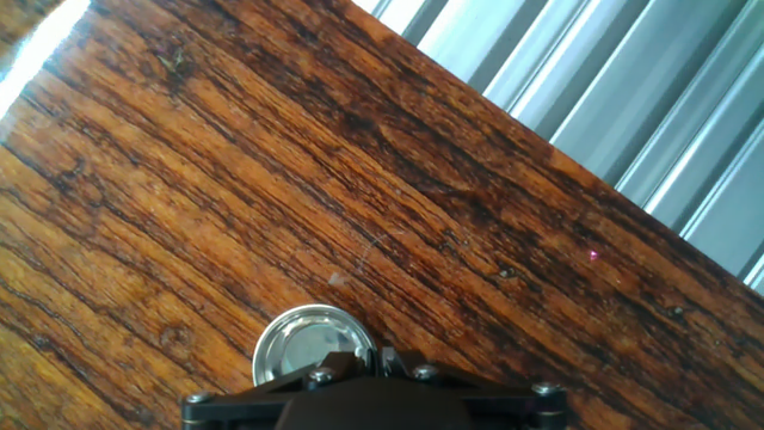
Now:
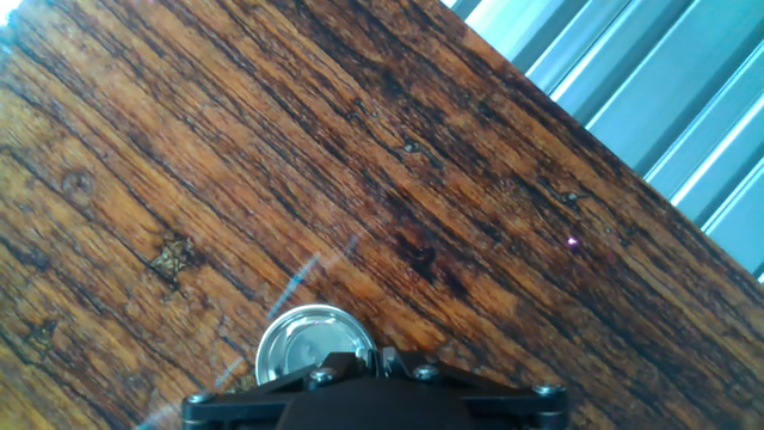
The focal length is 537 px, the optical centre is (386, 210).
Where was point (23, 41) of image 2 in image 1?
[109, 200]
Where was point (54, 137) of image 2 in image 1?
[148, 294]
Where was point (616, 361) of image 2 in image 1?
out of view
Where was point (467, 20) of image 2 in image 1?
[551, 141]
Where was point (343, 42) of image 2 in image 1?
[428, 174]
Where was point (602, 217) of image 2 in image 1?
[710, 330]
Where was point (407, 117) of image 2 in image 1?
[500, 242]
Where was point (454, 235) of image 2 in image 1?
[559, 359]
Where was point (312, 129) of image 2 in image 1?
[404, 263]
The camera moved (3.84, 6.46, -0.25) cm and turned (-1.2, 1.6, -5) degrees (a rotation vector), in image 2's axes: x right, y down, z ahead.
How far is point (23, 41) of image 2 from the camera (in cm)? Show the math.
Same point in image 1: (109, 200)
Lens distortion: small
Without the rotation = (109, 200) rotated by (1.2, -1.6, 5) degrees = (92, 163)
Disparity in y = 163 − 41 = 122 px
Pixels from centre = 163 − 210 = -47 px
Depth = (focal length × move down − pixels from centre × move ahead) ÷ disparity = (537 × 6.46 − (-47) × (-0.25)) ÷ 122 = (3469.02 − 11.75) ÷ 122 = 3457.27 ÷ 122 = 28.3 cm
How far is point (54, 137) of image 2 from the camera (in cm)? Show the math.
Same point in image 1: (148, 294)
Lens distortion: small
Without the rotation = (148, 294) rotated by (1.2, -1.6, 5) degrees = (124, 262)
Disparity in y = 262 − 137 = 125 px
Pixels from centre = 262 − 210 = 52 px
Depth = (focal length × move down − pixels from centre × move ahead) ÷ disparity = (537 × 6.46 − 52 × (-0.25)) ÷ 125 = (3469.02 − (-13)) ÷ 125 = 3482.02 ÷ 125 = 27.9 cm
